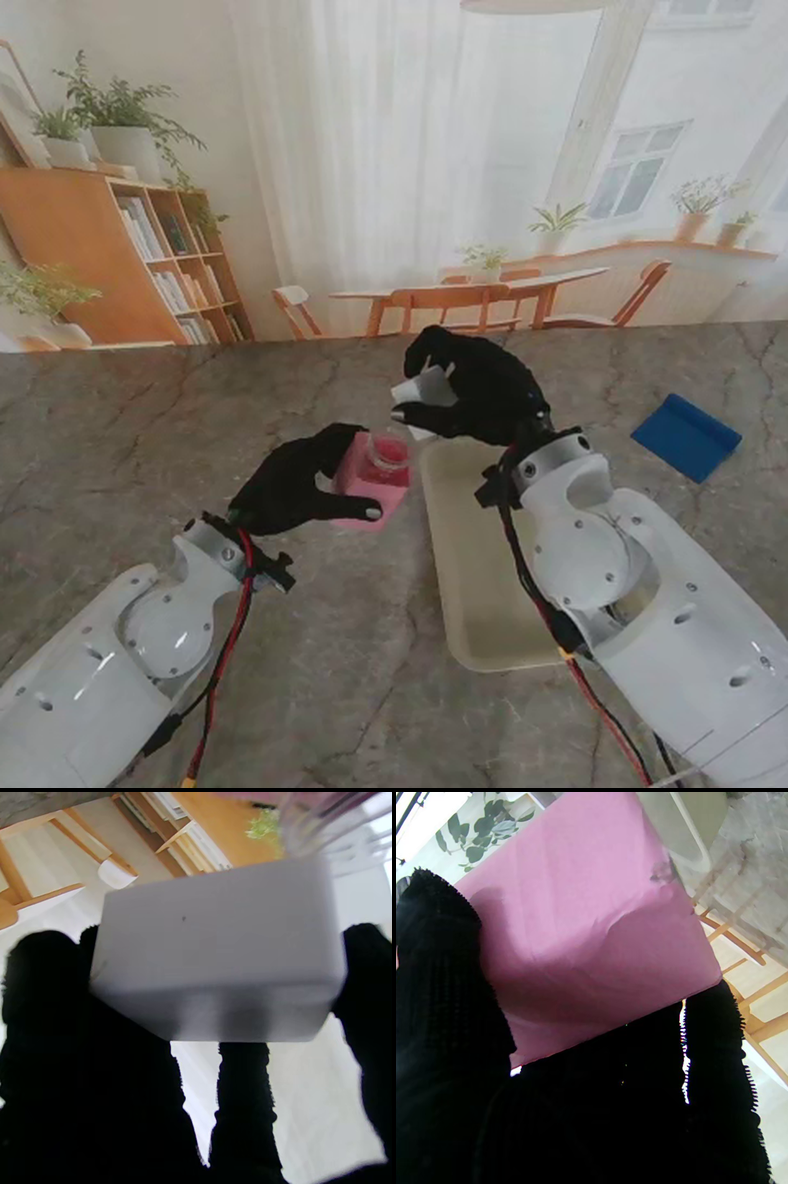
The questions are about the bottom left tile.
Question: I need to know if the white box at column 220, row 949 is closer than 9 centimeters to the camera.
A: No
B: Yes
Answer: B: Yes

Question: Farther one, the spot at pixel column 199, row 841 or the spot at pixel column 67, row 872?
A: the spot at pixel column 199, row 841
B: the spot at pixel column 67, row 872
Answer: A: the spot at pixel column 199, row 841

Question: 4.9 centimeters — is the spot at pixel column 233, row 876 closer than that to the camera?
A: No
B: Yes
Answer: A: No

